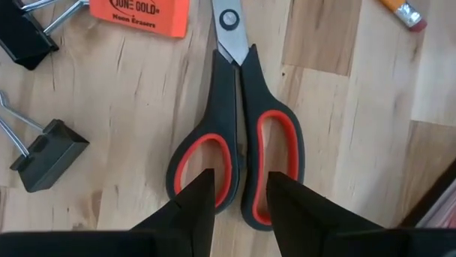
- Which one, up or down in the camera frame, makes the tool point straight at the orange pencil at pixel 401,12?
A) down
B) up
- B
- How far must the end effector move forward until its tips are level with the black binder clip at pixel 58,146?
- 15 mm
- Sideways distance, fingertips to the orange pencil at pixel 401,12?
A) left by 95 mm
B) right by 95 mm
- B
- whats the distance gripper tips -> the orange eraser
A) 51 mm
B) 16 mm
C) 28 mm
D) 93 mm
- D
